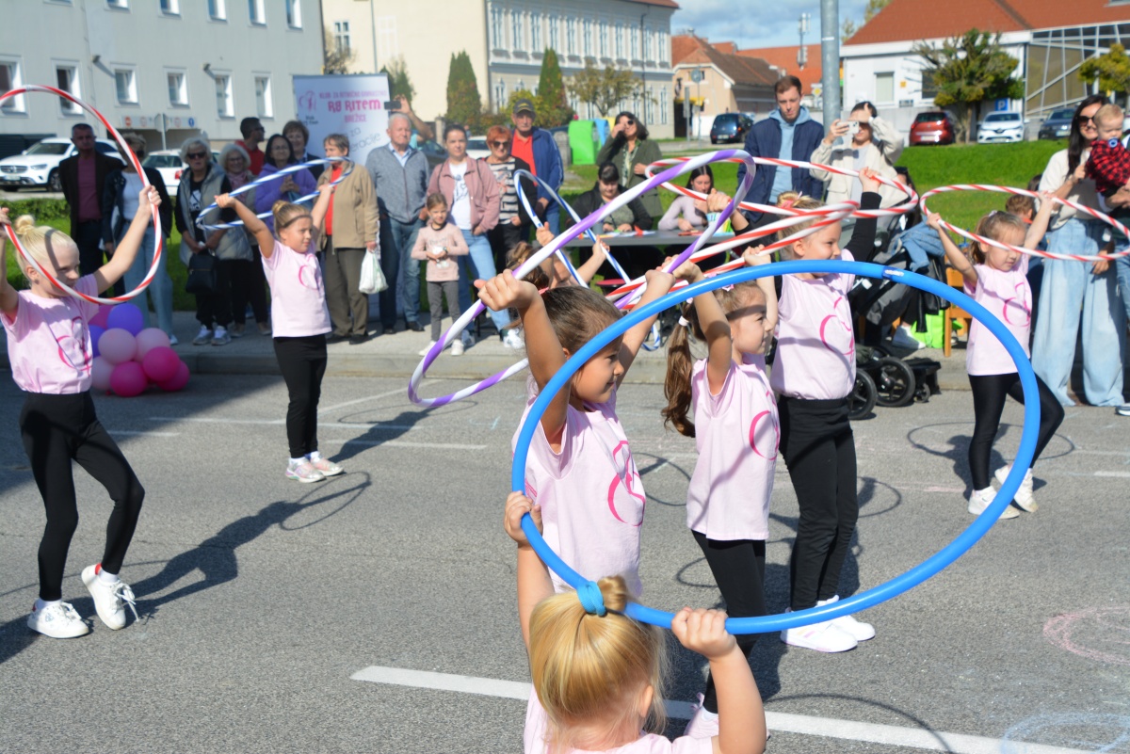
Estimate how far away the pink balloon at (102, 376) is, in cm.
1103.1
